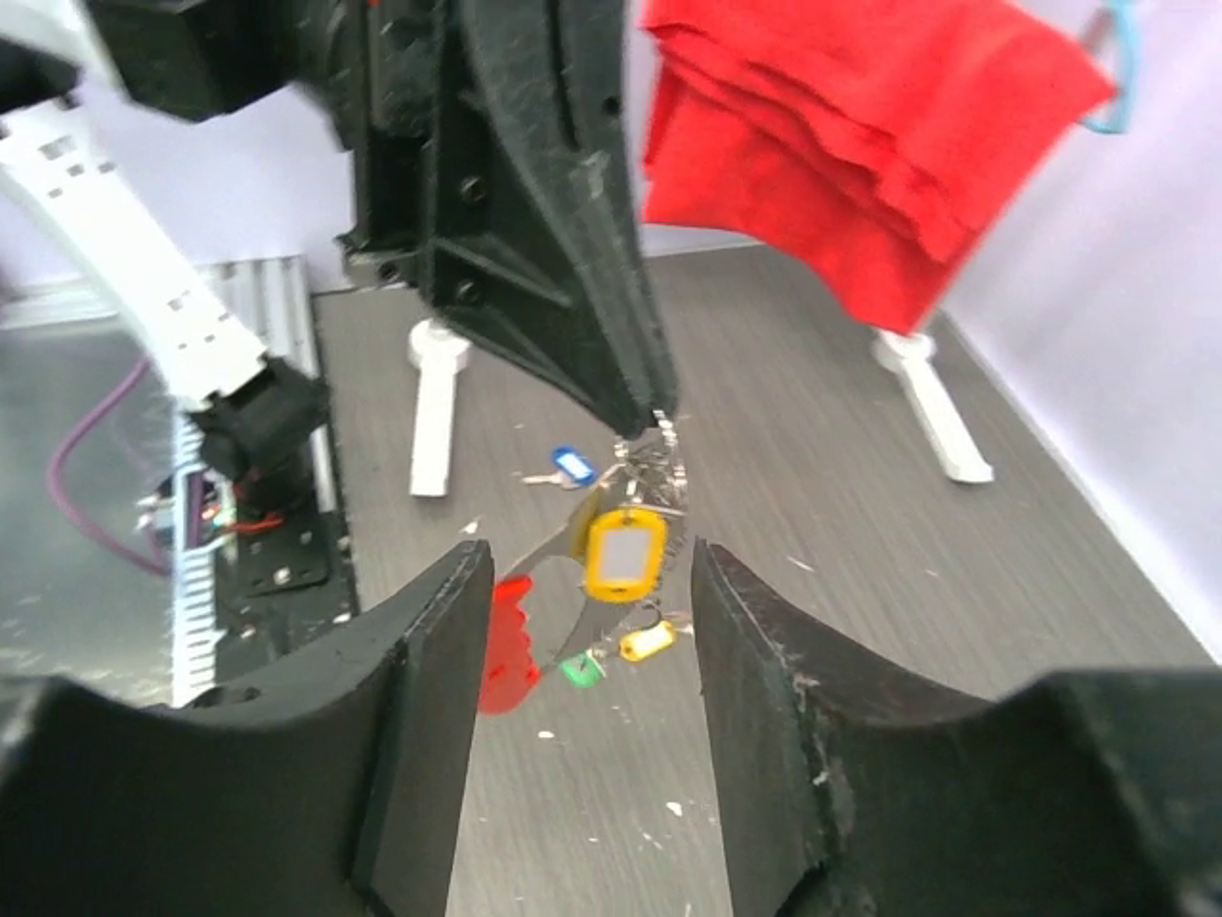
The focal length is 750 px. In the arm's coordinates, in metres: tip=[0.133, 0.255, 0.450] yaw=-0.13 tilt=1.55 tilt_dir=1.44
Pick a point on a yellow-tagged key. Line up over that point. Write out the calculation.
Yellow-tagged key: pixel (625, 549)
Spot straight below the gripper: (509, 904)
Gap right in the picture ~ 0.013 m
Gap up in the picture ~ 0.025 m
Picture right, in the arm's axes = (cos(yaw), sin(yaw)) = (cos(-0.13), sin(-0.13)) = (0.992, -0.130)
Picture up, in the arm's axes = (-sin(yaw), cos(yaw)) = (0.130, 0.992)
Move = gap right * picture right + gap up * picture up = 0.013 * (0.992, -0.130) + 0.025 * (0.130, 0.992) = (0.016, 0.023) m
Goal = tip + move = (0.133, 0.255) + (0.016, 0.023) = (0.149, 0.278) m
Distance to move = sqrt(0.016**2 + 0.023**2) = 0.028 m
Lined up already (within 0.02 m)? 0.028 >= 0.02, so no
